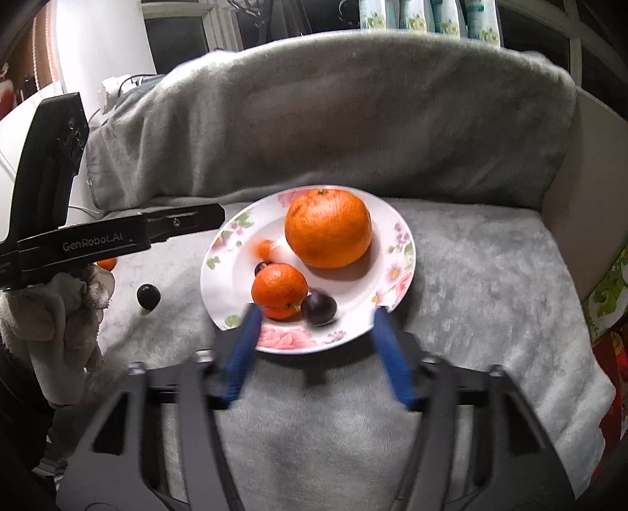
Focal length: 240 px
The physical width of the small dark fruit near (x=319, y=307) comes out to 0.9 inches.
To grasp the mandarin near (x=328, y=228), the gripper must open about 2.7 inches.
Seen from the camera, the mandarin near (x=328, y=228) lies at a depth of 6.8 inches.
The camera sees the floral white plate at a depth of 7.0 inches.
